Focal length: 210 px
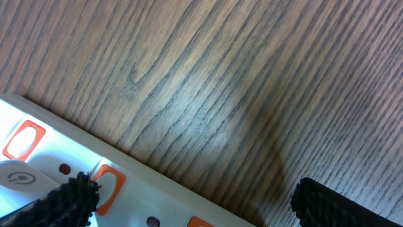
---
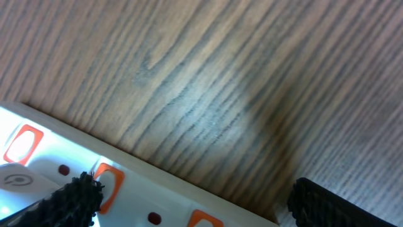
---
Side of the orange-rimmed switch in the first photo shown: left.
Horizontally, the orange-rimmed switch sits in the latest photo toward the left.
